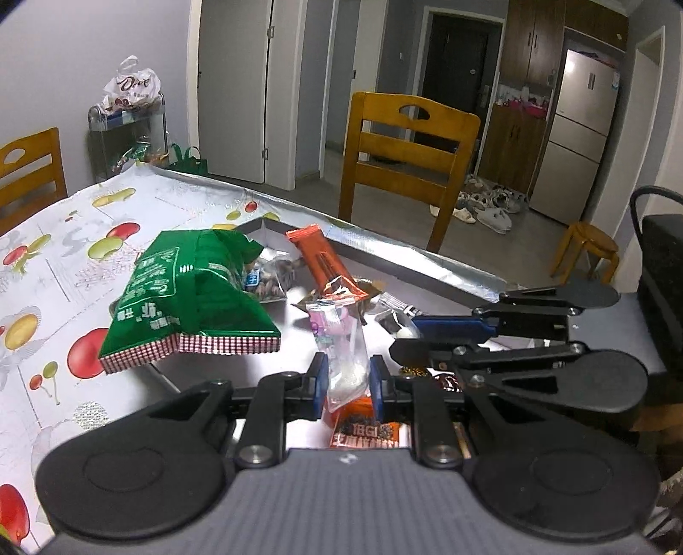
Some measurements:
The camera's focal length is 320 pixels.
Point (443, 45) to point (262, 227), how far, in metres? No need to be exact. About 4.0 meters.
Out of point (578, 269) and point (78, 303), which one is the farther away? Point (578, 269).
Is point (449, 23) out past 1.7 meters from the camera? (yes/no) Yes.
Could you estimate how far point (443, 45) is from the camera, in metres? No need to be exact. About 2.9 meters.
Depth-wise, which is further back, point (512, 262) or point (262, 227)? Point (512, 262).
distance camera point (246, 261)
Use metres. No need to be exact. About 0.2 meters.
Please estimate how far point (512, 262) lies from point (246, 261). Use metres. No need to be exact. About 2.1 meters.
